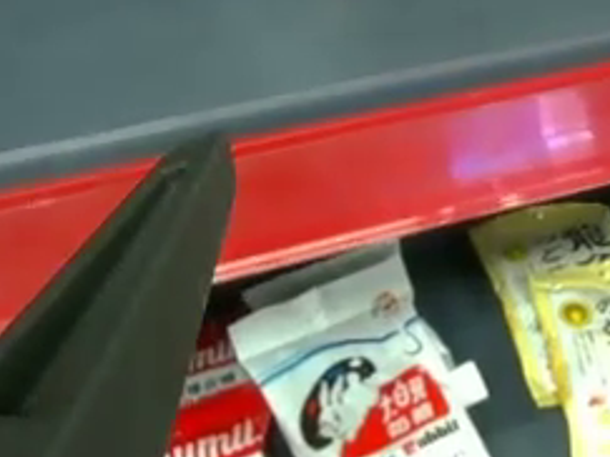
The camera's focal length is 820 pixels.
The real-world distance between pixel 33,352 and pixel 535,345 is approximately 60cm.
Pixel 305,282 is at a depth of 70cm.
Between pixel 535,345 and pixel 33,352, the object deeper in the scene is pixel 535,345.
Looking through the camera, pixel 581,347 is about 62cm away.
